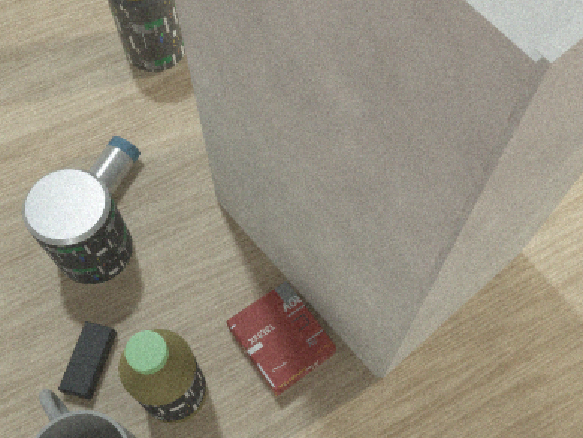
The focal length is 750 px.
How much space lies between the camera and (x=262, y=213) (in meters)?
0.668

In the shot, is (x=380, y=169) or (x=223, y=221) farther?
(x=223, y=221)

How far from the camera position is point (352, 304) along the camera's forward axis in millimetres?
619

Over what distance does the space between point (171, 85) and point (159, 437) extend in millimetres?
377

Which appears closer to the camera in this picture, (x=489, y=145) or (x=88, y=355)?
(x=489, y=145)

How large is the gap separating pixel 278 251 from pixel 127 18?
28.0 centimetres

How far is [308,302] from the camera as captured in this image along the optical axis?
2.432 feet

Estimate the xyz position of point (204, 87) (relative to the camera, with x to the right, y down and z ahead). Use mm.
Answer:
(-66, -99, 572)

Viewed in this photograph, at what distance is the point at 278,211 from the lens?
62.1 centimetres

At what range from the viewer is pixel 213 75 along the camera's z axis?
0.536 m

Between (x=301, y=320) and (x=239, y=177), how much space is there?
152mm

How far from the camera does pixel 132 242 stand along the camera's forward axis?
2.493ft

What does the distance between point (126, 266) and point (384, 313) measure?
0.305 m

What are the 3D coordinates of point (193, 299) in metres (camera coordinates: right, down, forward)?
(-0.095, 0.079, 0.743)

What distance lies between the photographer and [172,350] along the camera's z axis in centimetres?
58.8

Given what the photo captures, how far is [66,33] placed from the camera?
0.870 metres

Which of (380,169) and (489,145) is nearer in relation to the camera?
(489,145)
